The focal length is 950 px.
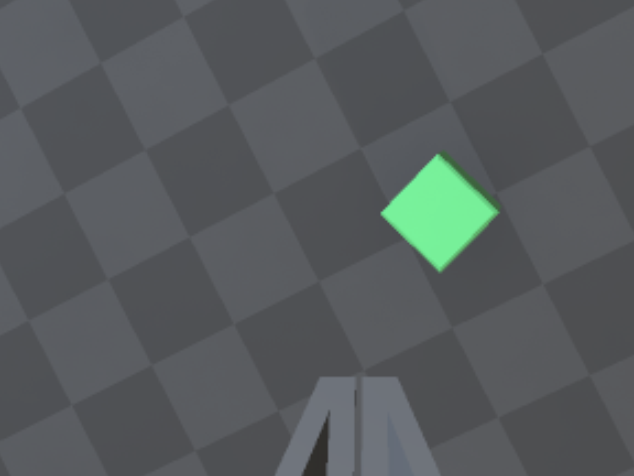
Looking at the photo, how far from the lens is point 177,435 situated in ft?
1.432

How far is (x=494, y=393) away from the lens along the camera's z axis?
404 millimetres

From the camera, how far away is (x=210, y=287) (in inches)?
16.69

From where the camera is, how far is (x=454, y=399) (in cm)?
40.8

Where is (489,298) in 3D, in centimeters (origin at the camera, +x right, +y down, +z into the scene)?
(7.3, 2.6, 39.9)

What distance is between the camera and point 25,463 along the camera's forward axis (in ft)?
1.488

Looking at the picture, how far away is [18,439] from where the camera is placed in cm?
45.3

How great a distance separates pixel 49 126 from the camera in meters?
0.430

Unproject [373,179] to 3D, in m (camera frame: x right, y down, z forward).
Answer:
(0.024, -0.025, 0.403)

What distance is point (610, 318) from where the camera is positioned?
0.389 meters

